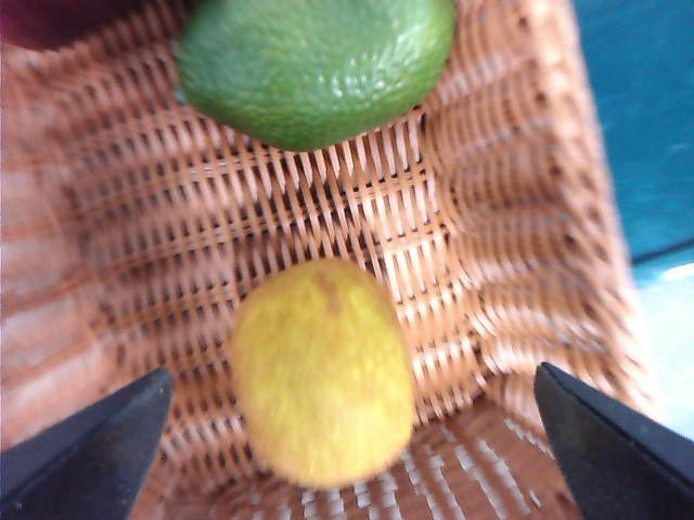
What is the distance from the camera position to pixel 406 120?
0.177 m

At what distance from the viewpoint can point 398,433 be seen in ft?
0.491

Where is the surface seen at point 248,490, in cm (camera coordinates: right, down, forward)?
(-4.1, 8.9, 19.2)

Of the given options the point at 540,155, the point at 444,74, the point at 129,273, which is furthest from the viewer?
the point at 129,273

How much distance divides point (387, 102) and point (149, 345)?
12.2 cm

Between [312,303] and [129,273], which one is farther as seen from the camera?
[129,273]

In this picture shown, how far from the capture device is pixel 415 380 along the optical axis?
192 mm

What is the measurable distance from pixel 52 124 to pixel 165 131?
38 mm

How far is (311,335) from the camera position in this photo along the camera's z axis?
0.144 meters

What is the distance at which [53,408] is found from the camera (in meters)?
0.159

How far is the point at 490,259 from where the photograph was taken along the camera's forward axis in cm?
16.5

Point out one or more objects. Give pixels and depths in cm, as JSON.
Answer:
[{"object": "golden oval fruit", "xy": [322, 374], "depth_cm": 14.3}]

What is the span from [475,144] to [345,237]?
0.191ft

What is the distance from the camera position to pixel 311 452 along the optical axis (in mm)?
142

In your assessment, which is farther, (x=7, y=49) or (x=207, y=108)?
(x=7, y=49)

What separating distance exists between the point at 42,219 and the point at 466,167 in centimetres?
14.4

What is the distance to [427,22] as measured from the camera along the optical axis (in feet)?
0.447

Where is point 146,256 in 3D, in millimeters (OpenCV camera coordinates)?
(-75, -2, 179)
